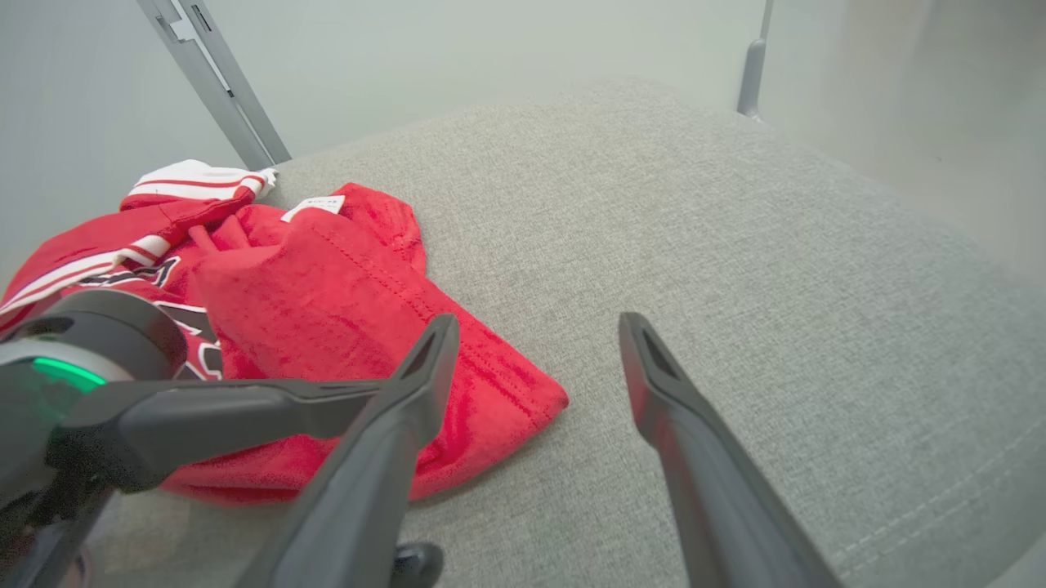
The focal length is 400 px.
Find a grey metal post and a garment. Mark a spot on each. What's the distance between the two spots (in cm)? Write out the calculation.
Grey metal post: pixel (212, 81), depth ≈ 60.0 cm
Garment: pixel (342, 311), depth ≈ 15.0 cm
Gap across the image ≈ 52.9 cm
Depth gap = 60.0 - 15.0 = 45.0 cm
Distance = sqrt(gap across the image^2 + depth gap^2) = sqrt(52.9^2 + 45.0^2) = 69.5 cm
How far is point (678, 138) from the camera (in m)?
0.306
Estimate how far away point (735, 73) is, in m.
0.859
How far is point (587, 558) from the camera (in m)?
0.138
